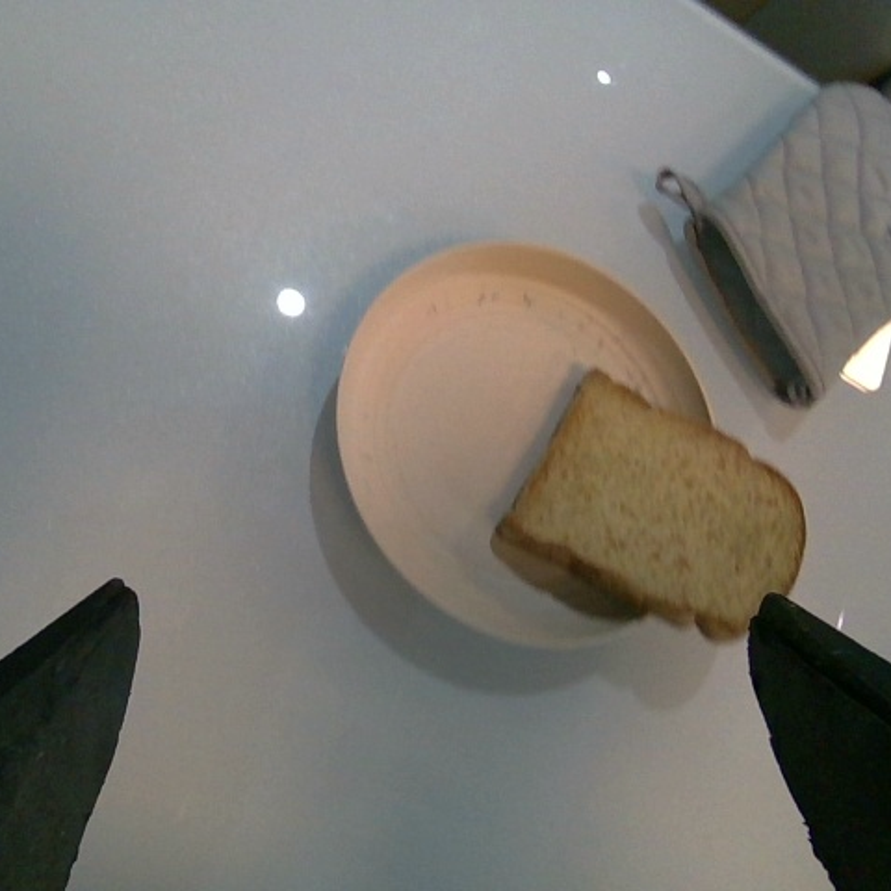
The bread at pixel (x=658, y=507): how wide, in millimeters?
Just about 134 millimeters.

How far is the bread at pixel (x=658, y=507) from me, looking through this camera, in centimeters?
I'd say 36.9 centimeters.

